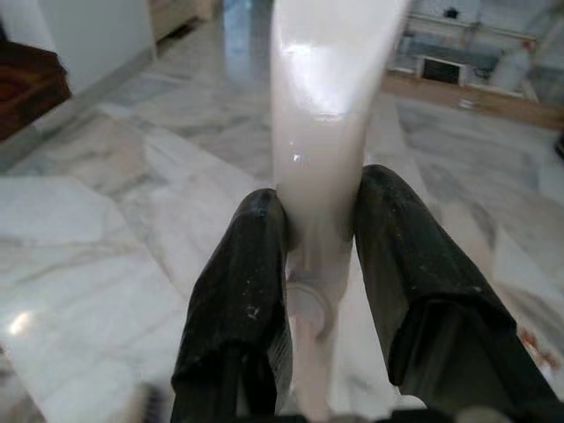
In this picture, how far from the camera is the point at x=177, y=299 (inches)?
around 34.0 in
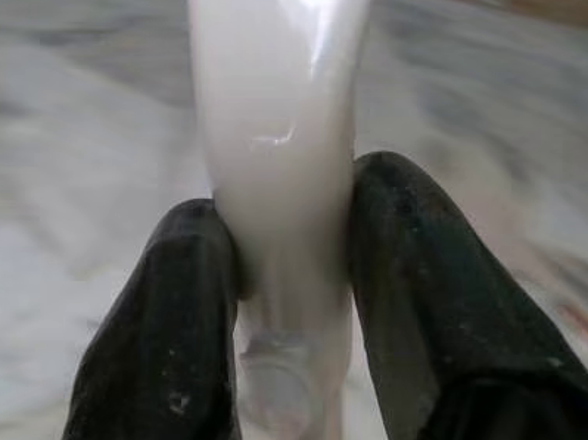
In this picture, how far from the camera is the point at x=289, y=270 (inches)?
around 3.5 in
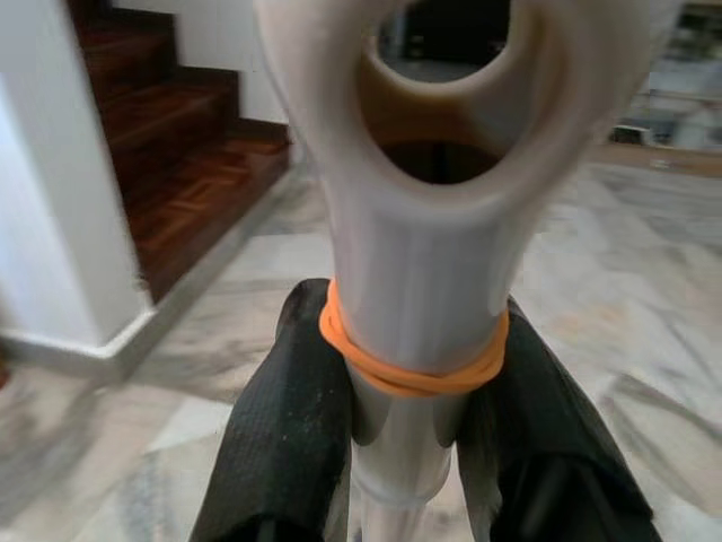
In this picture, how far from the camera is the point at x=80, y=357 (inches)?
around 36.4 in
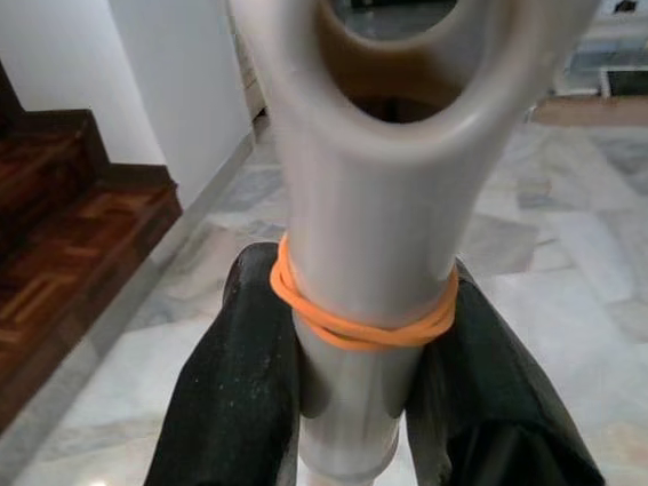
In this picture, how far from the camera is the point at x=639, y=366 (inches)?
around 35.2 in
